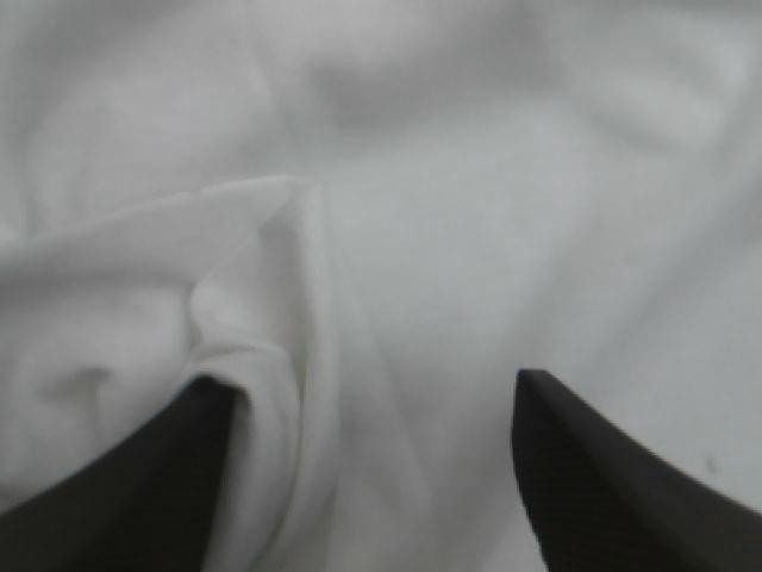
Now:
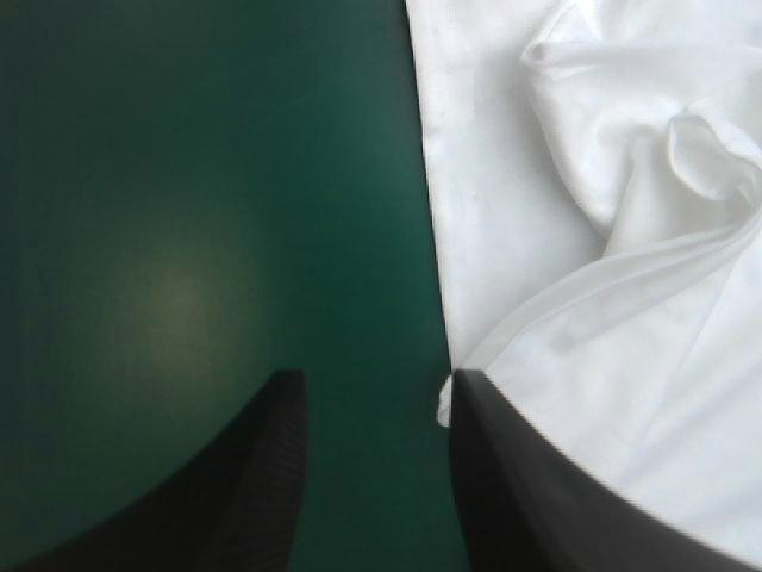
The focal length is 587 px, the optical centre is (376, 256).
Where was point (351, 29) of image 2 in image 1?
out of view
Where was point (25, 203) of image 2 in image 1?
out of view
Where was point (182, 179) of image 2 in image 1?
out of view
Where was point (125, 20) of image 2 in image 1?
out of view
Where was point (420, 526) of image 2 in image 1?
out of view
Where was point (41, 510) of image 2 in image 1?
out of view
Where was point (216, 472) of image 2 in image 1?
on the gripper
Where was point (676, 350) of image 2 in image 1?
out of view
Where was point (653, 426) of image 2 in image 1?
out of view
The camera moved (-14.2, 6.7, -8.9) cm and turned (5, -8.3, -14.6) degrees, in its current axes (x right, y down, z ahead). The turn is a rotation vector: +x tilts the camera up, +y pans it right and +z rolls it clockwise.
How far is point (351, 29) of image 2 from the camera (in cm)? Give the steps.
Match in image 1: out of view, so can't triangulate
Depth ≈ 23.8 cm
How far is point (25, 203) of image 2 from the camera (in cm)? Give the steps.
Match in image 1: out of view, so can't triangulate
Depth ≈ 25.6 cm
